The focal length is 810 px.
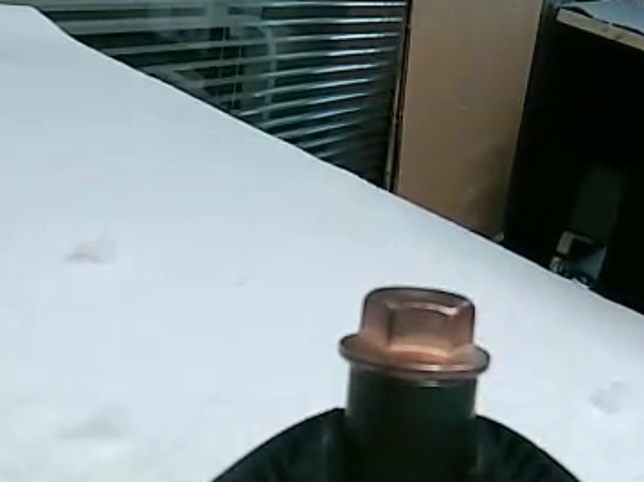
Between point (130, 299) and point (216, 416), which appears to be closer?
point (216, 416)

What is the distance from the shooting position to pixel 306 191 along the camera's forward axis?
0.503 metres

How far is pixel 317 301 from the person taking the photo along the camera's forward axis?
39.0 cm

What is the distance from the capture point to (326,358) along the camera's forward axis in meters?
0.349

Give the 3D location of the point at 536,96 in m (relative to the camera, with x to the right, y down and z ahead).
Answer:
(0.390, -0.265, 1.465)

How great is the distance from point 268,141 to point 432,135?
2.271 feet

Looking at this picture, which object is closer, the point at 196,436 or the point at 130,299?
the point at 196,436

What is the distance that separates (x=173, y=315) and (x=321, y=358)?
0.215ft

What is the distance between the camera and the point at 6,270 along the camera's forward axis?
36.5 cm

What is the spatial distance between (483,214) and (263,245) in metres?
1.090

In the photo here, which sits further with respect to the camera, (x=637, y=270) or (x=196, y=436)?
(x=637, y=270)

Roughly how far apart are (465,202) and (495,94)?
0.187m

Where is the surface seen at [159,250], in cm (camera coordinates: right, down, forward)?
(-7.7, 0.5, 40.6)

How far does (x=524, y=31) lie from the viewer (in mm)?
1335

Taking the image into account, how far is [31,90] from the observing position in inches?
22.03

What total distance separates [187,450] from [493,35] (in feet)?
3.599

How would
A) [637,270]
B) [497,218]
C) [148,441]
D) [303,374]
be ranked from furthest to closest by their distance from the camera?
[497,218] → [637,270] → [303,374] → [148,441]

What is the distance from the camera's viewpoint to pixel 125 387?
30.9 centimetres

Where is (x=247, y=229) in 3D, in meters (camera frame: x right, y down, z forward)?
(-0.039, -0.006, 0.443)

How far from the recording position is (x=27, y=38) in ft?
2.140

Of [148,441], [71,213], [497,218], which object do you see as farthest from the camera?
[497,218]

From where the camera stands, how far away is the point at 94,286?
36.7cm

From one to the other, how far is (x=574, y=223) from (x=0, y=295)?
5.130ft
